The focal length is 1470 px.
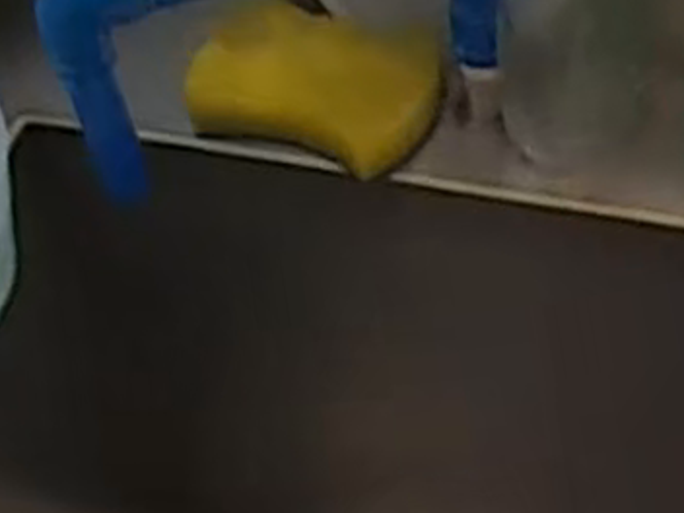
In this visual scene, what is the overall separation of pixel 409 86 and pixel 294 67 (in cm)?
5.0

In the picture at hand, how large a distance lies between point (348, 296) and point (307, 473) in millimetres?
149

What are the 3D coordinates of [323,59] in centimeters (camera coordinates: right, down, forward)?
(-0.8, -8.4, 63.8)

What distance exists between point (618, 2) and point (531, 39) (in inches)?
1.98

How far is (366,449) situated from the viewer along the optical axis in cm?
94.2

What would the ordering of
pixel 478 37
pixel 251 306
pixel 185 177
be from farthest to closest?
pixel 251 306 → pixel 185 177 → pixel 478 37

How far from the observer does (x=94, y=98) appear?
0.582 meters

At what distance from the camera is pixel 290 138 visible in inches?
24.93

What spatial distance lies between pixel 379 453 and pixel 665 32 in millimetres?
410

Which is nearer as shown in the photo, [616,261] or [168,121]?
[168,121]

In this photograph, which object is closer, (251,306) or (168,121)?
(168,121)

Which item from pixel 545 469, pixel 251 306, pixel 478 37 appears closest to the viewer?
pixel 478 37

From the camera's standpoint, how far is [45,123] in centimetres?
67.5

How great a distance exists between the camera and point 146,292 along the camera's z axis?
816 mm

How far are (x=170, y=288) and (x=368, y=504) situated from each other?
0.236 meters

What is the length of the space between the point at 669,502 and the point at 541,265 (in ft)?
0.667

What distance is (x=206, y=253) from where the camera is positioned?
0.813m

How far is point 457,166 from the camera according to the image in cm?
64.7

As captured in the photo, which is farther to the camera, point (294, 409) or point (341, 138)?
point (294, 409)

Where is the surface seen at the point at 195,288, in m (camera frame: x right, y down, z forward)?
(-0.082, 0.018, 0.826)

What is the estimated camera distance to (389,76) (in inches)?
25.06

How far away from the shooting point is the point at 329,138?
625 mm

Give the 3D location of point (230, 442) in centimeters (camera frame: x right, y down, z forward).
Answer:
(-7.0, 11.6, 91.7)
